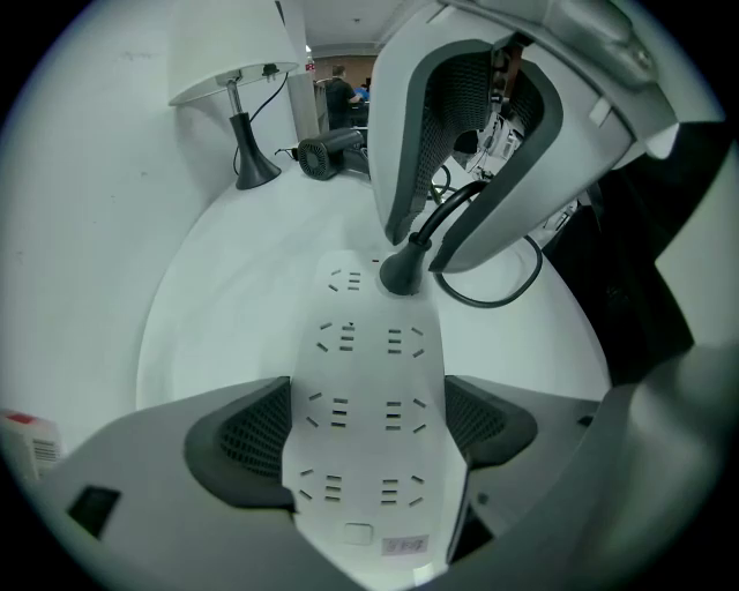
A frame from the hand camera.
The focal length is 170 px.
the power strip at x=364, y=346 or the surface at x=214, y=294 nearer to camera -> the power strip at x=364, y=346
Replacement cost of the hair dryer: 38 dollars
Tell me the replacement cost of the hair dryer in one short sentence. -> The hair dryer costs 38 dollars to replace.
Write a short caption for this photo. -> Robot grippers handling a power strip
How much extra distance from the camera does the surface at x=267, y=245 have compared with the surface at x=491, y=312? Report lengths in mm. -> roughly 36 mm
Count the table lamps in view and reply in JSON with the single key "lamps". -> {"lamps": 1}
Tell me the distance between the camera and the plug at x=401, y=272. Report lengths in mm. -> roughly 108 mm
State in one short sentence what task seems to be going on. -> A robot seems to be plugging a black plug into, or unplugging it from, a power strip.
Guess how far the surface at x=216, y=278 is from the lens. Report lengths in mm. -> roughly 159 mm
